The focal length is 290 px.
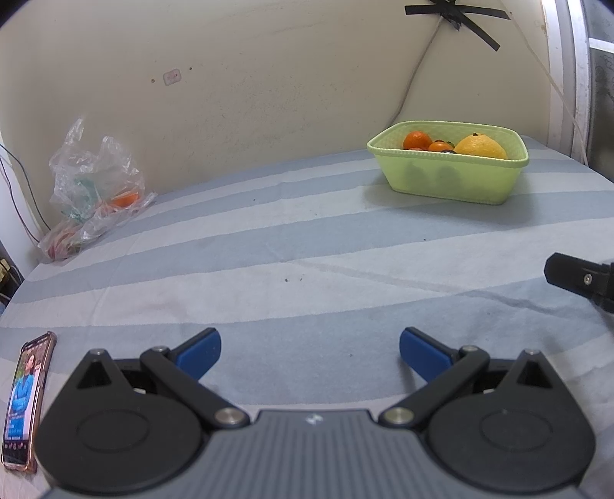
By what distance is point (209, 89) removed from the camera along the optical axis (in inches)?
15.87

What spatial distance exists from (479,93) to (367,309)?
50.2cm

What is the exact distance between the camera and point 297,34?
353 millimetres

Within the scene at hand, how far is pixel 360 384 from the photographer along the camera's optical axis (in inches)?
5.64

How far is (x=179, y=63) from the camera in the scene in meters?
0.36

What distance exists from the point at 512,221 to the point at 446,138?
0.633 ft

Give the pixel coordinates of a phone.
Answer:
(25, 399)

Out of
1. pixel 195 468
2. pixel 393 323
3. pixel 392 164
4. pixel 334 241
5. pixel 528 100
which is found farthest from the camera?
pixel 528 100

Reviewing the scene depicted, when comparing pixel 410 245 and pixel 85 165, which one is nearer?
pixel 410 245

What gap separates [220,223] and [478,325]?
0.28 metres

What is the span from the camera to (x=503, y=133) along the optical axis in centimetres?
29.4

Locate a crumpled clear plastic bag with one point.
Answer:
(91, 192)

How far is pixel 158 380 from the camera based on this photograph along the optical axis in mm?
73

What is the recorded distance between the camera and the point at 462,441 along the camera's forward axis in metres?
0.05

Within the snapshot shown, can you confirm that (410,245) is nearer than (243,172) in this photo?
Yes

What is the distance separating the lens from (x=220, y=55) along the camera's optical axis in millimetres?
366

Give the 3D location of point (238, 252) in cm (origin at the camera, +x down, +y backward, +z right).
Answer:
(-1.2, -26.6, -7.2)

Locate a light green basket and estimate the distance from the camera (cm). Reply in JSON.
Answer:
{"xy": [453, 180], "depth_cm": 24.6}

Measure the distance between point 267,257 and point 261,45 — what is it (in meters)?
0.37

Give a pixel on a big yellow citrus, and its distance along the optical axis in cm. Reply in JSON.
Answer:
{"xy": [479, 147], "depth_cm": 23.1}

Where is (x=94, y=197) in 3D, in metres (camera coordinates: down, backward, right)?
(-0.131, -0.424, -0.427)
